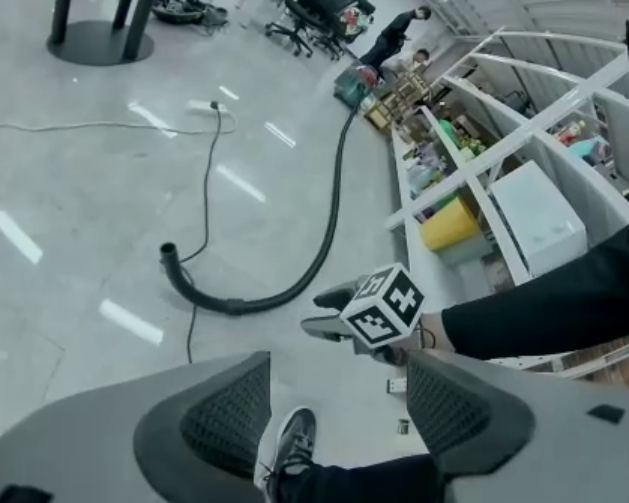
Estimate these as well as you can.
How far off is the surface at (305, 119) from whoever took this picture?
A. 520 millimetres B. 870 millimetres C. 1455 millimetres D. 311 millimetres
C
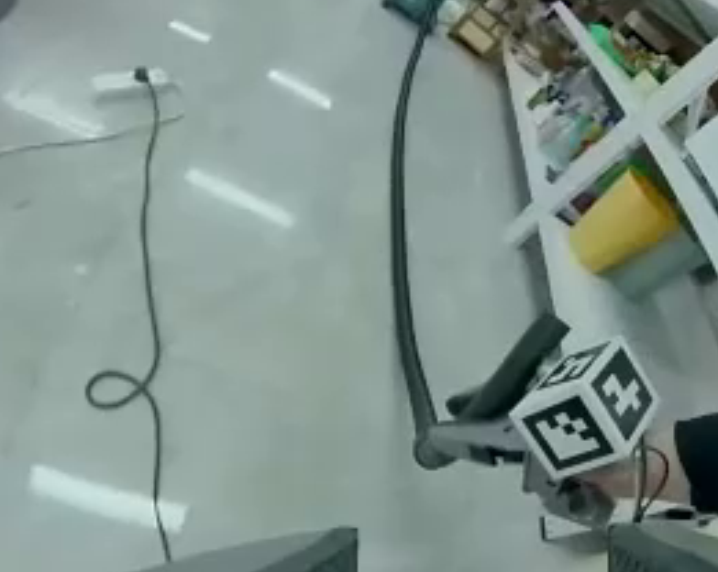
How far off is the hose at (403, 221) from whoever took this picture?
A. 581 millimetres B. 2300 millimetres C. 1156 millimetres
C
